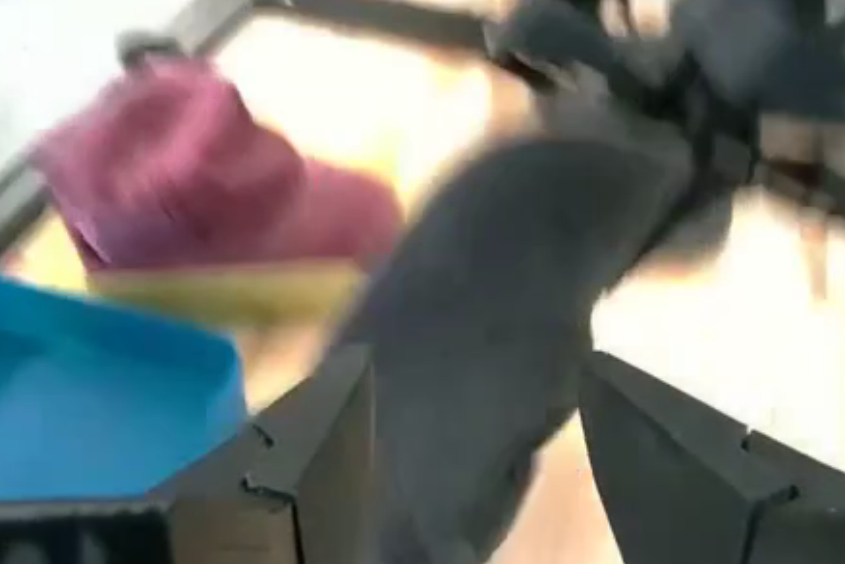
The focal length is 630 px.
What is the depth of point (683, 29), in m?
0.248
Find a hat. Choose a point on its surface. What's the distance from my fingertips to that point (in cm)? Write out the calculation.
Where the fingertips would meet: at (485, 375), depth: about 11.0 cm
Hat: at (184, 190), depth: about 38.4 cm
Forward = object depth - fingertip depth = 38.4 - 11.0 = 27.4 cm
Right of the fingertips: about -16.0 cm
Down from the fingertips: about -6.6 cm
Distance = sqrt(forward^2 + right^2 + down^2) = sqrt(27.4^2 + (-16.0)^2 + (-6.6)^2) = 32.4 cm
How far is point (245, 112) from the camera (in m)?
0.419
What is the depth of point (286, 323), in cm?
45.2
